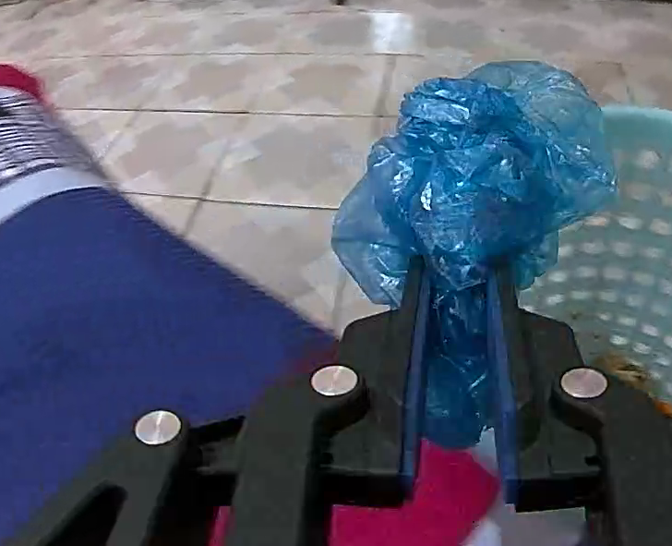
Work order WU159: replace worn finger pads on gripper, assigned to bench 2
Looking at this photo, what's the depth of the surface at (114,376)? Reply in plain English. Estimated at 204 millimetres.
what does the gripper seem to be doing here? Picking up or discarding a plastic bag
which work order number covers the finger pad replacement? The finger pad replacement is under work order WU159.
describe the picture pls A black gripper holds a crumpled, translucent blue plastic bag above a tiled floor, with a pale green perforated basket on the right and blue and red fabric-like material on the left.
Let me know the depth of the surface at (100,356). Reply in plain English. The camera is 210 millimetres from the surface at (100,356).
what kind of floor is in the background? Beige tiled floor
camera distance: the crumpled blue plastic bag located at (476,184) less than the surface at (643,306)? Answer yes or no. yes
